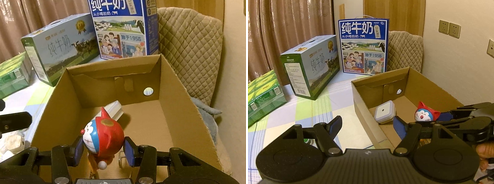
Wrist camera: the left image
(1) If you measured the red hood at pixel column 104, row 138 with a tape, what would you get along its longest side?
Options: 2.4 cm | 3.9 cm | 10.9 cm | 6.6 cm
Solution: 3.9 cm
(2) Distance of the open cardboard box at pixel column 188, row 107 from the lens?
Options: 17.7 cm | 25.8 cm
Solution: 17.7 cm
(3) Need depth of the red hood at pixel column 104, row 138 from the camera.
Options: 12.2 cm | 26.2 cm
Solution: 12.2 cm
